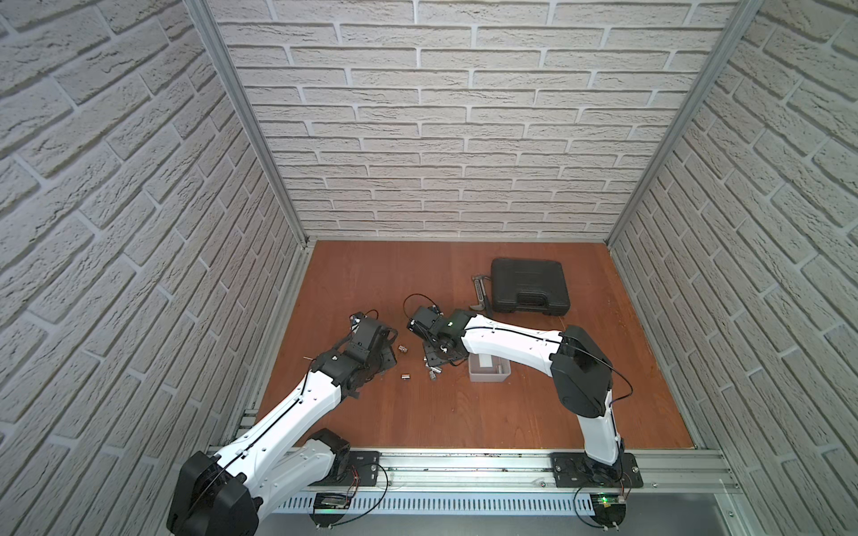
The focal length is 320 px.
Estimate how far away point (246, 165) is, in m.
0.917
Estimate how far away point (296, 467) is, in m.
0.559
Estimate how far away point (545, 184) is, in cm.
108.3
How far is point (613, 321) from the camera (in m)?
1.017
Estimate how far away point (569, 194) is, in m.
1.108
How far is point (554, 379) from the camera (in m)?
0.493
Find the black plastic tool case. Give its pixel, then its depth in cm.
(543, 284), 103.8 cm
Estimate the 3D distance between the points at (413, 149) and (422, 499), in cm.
92.4
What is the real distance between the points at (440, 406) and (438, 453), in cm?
10.9
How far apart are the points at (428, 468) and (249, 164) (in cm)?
95.3
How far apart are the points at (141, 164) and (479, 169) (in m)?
0.818
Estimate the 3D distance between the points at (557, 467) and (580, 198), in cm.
82.8
